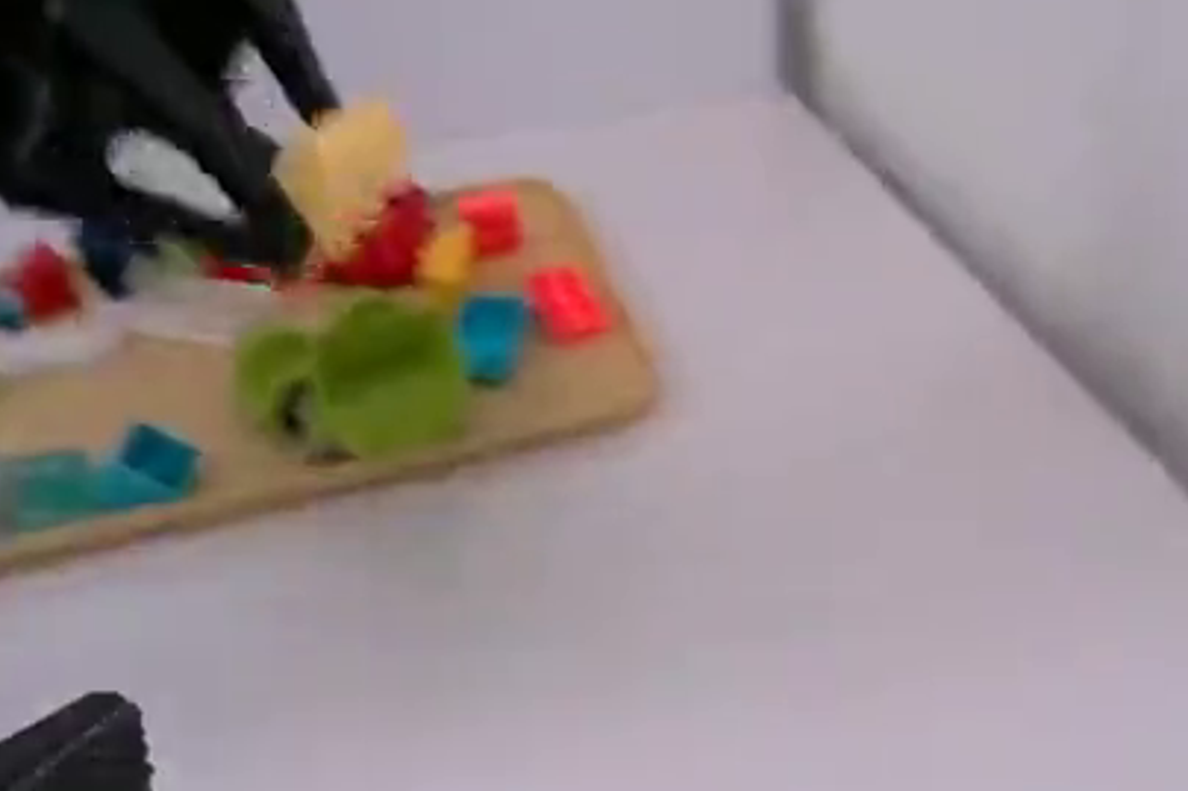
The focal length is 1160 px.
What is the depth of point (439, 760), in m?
0.39
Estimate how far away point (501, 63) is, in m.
0.83
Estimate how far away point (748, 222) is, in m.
0.71
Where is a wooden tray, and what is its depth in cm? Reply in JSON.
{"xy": [592, 386], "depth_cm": 55.9}
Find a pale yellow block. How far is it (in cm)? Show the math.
Location: (336, 169)
Opposite edges: (303, 212), (396, 119)
Size in the image = √((396 − 303)² + (212 − 119)²) = 132 px
Actual size ≈ 3.5 cm
Depth = focal length × actual size / size in the image = 1160 × 3.5 / 132 = 30.8 cm
